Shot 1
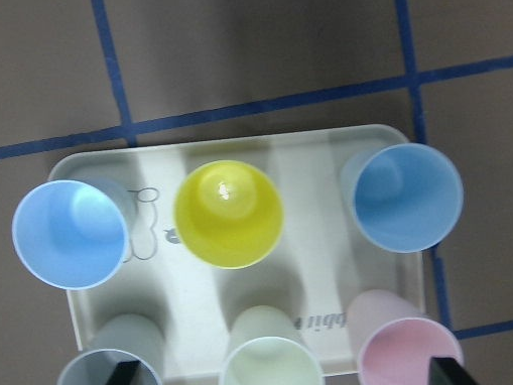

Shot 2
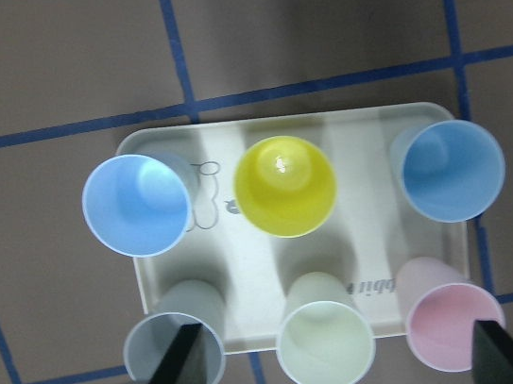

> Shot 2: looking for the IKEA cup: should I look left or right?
right
